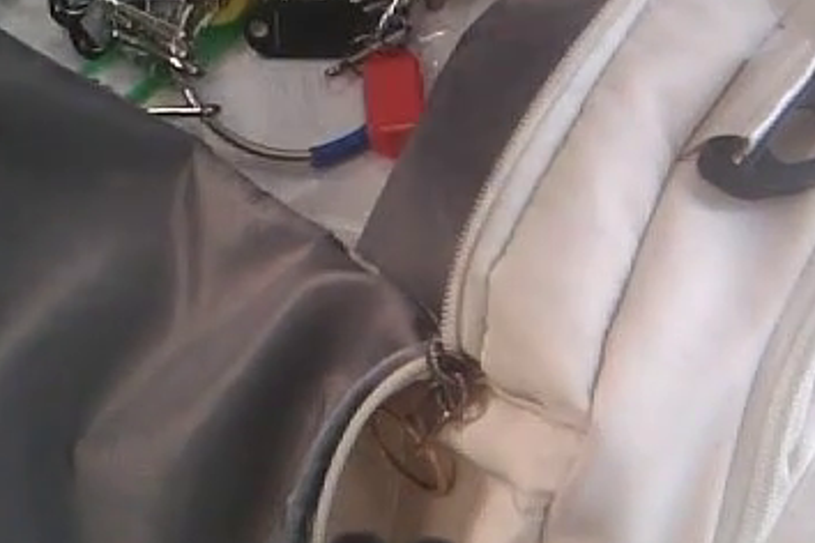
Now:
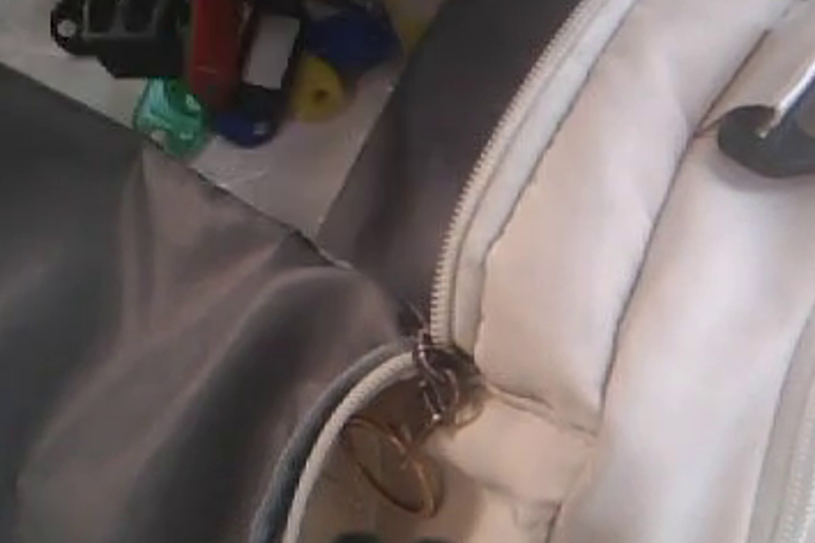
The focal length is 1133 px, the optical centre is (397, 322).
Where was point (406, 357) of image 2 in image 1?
[421, 362]
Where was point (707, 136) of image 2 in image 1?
[689, 161]
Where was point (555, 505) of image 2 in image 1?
[550, 493]
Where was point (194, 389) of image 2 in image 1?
[233, 377]
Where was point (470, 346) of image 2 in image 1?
[477, 352]
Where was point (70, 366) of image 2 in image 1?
[121, 352]
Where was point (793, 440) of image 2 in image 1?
[757, 436]
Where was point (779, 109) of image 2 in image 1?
[751, 139]
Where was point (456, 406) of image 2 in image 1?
[464, 404]
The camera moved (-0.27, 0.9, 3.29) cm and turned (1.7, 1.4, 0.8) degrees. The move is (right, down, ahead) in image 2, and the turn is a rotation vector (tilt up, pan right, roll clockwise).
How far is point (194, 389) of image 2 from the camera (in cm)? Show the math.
In image 1: (233, 377)
Lens distortion: small
With the camera's turn undone = (233, 377) rotated by (-1.7, -1.4, -0.8) degrees = (205, 414)
Shift in y = 414 - 389 = 25 px
Pixels from centre = 414 - 322 = 92 px
Depth = (focal length * move down - pixels from centre * move ahead) / shift = (1133 * 0.9 - 92 * 3.29) / 25 = (1019.7 - 302.68) / 25 = 717.02 / 25 = 28.7 cm
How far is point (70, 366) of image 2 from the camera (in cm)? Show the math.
In image 1: (121, 352)
Lens distortion: small
With the camera's turn undone = (121, 352) rotated by (-1.7, -1.4, -0.8) degrees = (92, 390)
Shift in y = 390 - 366 = 24 px
Pixels from centre = 390 - 322 = 68 px
Depth = (focal length * move down - pixels from centre * move ahead) / shift = (1133 * 0.9 - 68 * 3.29) / 24 = (1019.7 - 223.72) / 24 = 795.98 / 24 = 33.2 cm
